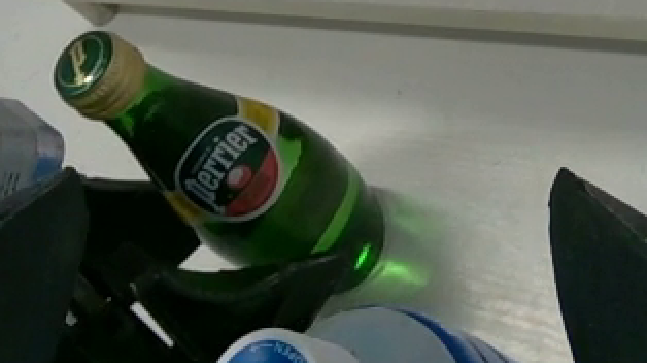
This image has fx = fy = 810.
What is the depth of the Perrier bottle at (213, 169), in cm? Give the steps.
True size ≈ 5.2 cm
Opposite edges: (187, 221), (248, 100)
Size in pixels = √((248 - 187)² + (221 - 100)²) = 136 px
Depth = focal length · true size / size in pixels = 810 · 5.2 / 136 = 31.0 cm
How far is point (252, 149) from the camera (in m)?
0.310
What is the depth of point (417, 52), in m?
0.436
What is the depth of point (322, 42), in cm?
47.0
